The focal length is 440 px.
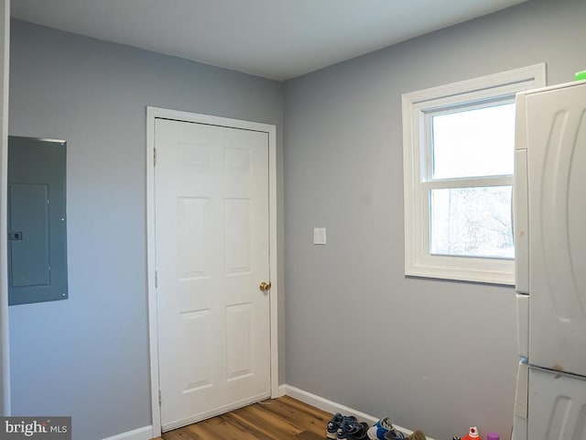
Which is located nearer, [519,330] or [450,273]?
[519,330]

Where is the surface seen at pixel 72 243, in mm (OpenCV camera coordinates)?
(-1243, 132, 2486)

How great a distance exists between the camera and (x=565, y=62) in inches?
80.4

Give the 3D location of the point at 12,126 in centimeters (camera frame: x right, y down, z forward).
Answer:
(-147, -49, 231)

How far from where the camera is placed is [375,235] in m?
2.82

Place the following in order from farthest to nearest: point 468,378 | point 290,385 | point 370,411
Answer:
point 290,385, point 370,411, point 468,378

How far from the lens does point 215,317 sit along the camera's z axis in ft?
10.2

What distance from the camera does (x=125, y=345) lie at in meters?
2.68

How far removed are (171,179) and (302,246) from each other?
3.55 feet

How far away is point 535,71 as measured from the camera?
2123mm

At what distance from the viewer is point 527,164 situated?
4.79ft

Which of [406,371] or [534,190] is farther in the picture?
[406,371]

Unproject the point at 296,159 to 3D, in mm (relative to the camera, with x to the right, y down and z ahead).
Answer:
(25, -460, 3381)

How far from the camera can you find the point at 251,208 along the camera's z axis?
10.8ft

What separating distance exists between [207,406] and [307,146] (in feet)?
6.49

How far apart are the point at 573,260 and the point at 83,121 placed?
8.15ft

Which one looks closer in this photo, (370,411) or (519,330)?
(519,330)

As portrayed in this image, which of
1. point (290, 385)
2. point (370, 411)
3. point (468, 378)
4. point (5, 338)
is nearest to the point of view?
point (5, 338)

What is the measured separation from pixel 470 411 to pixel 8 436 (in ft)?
7.03

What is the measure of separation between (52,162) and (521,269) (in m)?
2.34

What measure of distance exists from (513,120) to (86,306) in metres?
2.55

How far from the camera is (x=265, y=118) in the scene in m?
3.38

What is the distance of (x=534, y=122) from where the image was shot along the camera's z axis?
1447 mm
